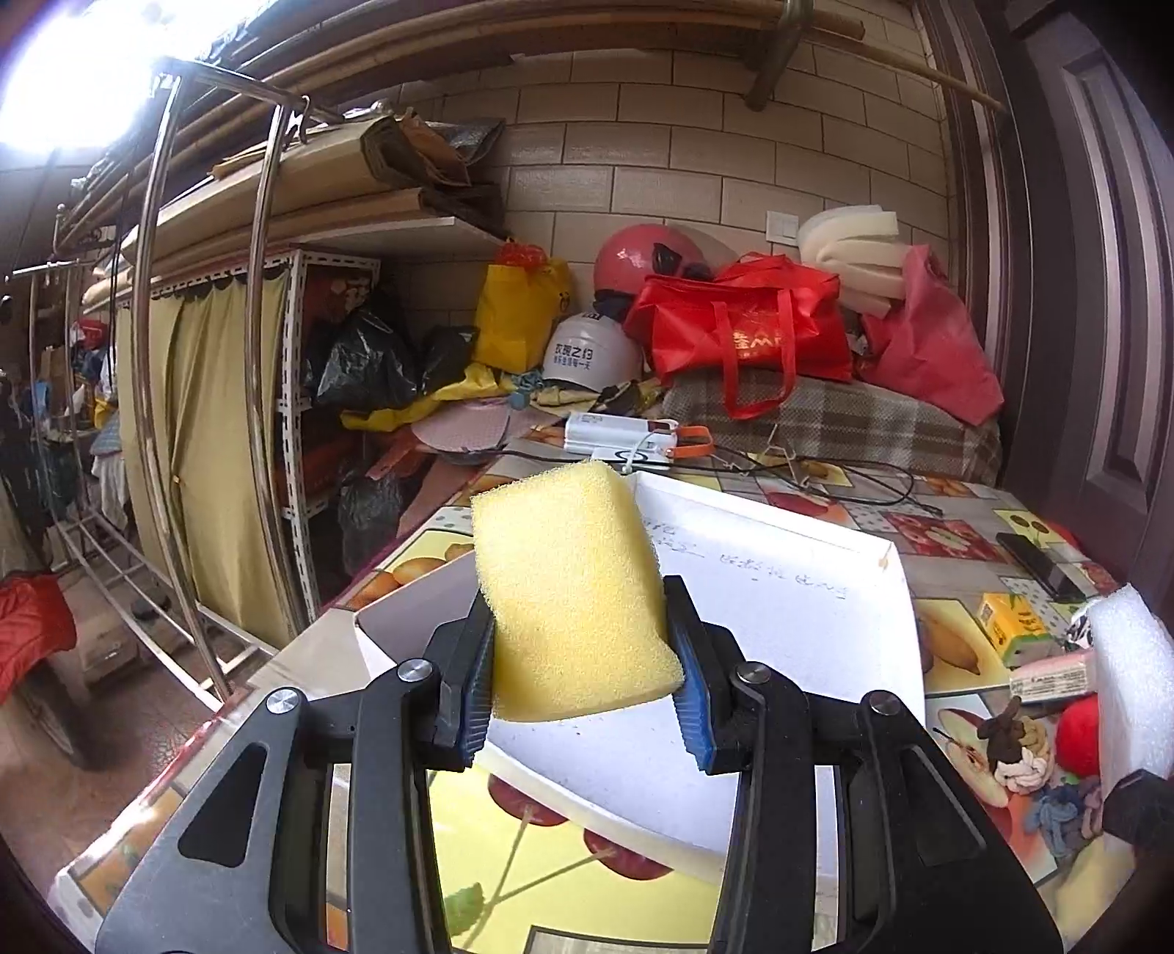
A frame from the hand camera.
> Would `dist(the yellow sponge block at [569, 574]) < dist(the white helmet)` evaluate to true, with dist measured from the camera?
yes
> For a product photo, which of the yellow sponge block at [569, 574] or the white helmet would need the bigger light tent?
the white helmet
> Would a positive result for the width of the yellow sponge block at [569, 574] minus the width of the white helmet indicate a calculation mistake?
yes
